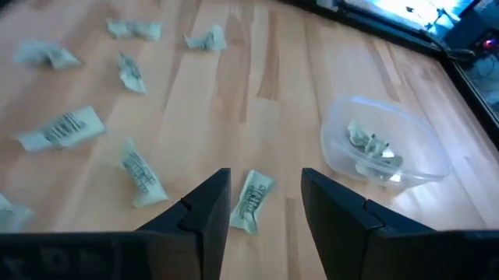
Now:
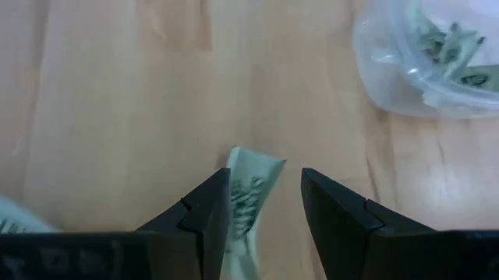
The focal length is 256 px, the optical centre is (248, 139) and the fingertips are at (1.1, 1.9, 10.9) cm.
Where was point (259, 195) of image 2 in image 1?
[261, 195]
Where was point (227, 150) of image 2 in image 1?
[247, 172]
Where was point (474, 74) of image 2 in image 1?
[384, 160]
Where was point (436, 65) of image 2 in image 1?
[362, 152]
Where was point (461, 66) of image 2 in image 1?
[376, 155]
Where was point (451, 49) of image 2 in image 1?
[371, 146]
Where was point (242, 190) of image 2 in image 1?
[254, 190]
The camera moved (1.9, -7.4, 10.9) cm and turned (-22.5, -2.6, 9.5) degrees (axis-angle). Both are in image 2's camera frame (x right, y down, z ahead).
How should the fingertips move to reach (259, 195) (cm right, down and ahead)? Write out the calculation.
In image 1: (261, 195)
Lens distortion: small
Corrected for the turn = (261, 195) rotated by (22.5, 2.6, -9.5) degrees = (273, 90)
Parallax in y = 90 - 195 = -105 px
Pixels from centre = 90 - 139 = -49 px
Depth = (focal length * move down - pixels from centre * move ahead) / parallax = (256 * (-7.4) - (-49) * 10.9) / (-105) = (-1894.4 - (-534.1)) / (-105) = -1360.3 / (-105) = 13.0 cm
Right of the camera = (x - centre x) * depth / focal length = (259 - 248) * 13.0 / 256 = 0.6 cm
Down from the camera = (y - centre y) * depth / focal length = (195 - 139) * 13.0 / 256 = 2.8 cm
Offset = (right, down, depth) - fingertips = (0.6, 2.8, 13.0) - (1.1, 1.9, 10.9) = (-0.5, 0.9, 2.1) cm
Between the fingers? no
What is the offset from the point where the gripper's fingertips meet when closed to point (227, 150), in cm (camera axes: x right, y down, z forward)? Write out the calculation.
In image 1: (247, 172)
Lens distortion: small
Corrected for the turn = (247, 172) rotated by (22.5, 2.6, -9.5) degrees = (256, 69)
Parallax in y = 69 - 150 = -81 px
Pixels from centre = 69 - 139 = -70 px
Depth = (focal length * move down - pixels from centre * move ahead) / parallax = (256 * (-7.4) - (-70) * 10.9) / (-81) = (-1894.4 - (-763)) / (-81) = -1131.4 / (-81) = 14.0 cm
Right of the camera = (x - centre x) * depth / focal length = (227 - 248) * 14.0 / 256 = -1.1 cm
Down from the camera = (y - centre y) * depth / focal length = (150 - 139) * 14.0 / 256 = 0.6 cm
Offset = (right, down, depth) - fingertips = (-1.1, 0.6, 14.0) - (1.1, 1.9, 10.9) = (-2.2, -1.3, 3.1) cm
Between the fingers? no
